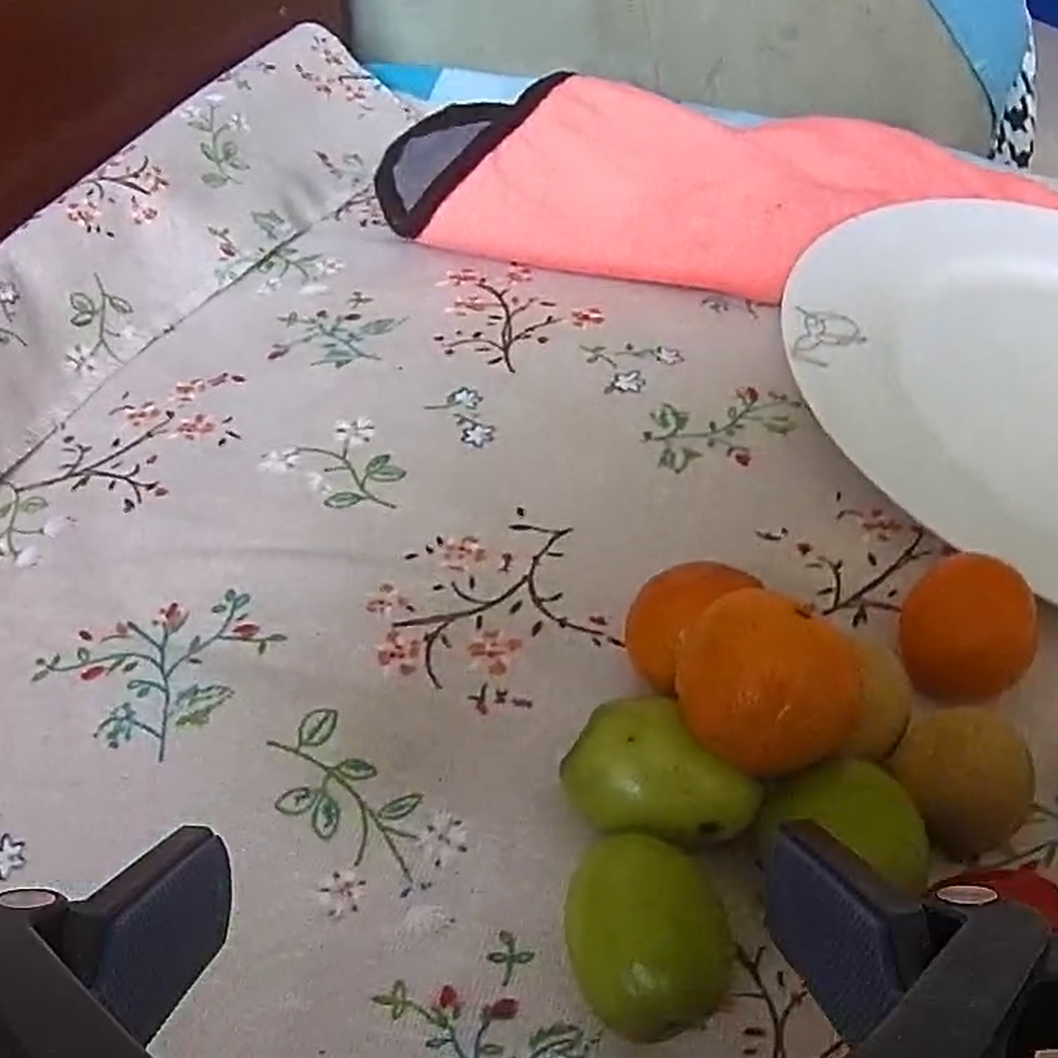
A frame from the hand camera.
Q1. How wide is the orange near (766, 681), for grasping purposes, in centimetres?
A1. Close to 3.3 centimetres.

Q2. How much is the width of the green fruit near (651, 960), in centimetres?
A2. 2.7 centimetres wide.

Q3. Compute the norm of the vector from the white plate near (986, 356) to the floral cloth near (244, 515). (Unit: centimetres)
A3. They're about 21.8 centimetres apart.

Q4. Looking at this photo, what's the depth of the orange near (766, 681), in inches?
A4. It's 7.0 inches away.

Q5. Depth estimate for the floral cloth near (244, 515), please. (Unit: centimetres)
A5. 26.9 centimetres or so.

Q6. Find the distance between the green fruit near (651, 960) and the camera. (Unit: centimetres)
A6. Roughly 17.1 centimetres from the viewpoint.

